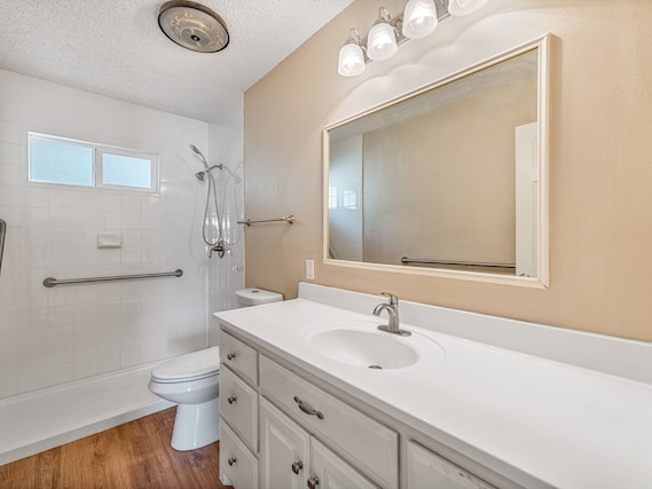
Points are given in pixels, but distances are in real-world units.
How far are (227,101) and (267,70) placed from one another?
57 centimetres

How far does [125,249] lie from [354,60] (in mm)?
2246

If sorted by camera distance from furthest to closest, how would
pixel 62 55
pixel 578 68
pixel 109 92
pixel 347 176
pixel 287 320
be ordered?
pixel 109 92 → pixel 62 55 → pixel 347 176 → pixel 287 320 → pixel 578 68

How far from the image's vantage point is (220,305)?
2623 mm

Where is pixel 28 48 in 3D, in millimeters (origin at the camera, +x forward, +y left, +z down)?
(1683, 1701, -1119)

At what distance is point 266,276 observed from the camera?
1.96 metres

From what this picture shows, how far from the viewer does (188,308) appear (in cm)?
272

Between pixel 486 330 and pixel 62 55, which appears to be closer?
pixel 486 330

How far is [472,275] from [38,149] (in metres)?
2.85

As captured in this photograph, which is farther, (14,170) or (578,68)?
(14,170)

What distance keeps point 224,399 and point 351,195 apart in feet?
3.58

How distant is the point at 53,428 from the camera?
1.68 meters

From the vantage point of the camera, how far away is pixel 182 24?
145 cm

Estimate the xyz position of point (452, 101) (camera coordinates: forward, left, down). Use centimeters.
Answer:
(107, -46, -53)

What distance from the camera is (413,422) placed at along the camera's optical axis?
55 cm

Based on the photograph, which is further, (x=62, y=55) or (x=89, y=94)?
(x=89, y=94)

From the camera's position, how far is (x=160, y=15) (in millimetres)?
1409

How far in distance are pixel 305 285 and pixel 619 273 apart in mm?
1227

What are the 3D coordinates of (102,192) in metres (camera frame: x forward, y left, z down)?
(2.28, 1.73, -0.40)

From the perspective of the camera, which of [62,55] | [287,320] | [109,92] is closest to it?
[287,320]

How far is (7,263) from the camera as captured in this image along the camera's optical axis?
1946 millimetres

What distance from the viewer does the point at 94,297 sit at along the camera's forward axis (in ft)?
7.47

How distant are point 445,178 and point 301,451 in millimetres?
1047
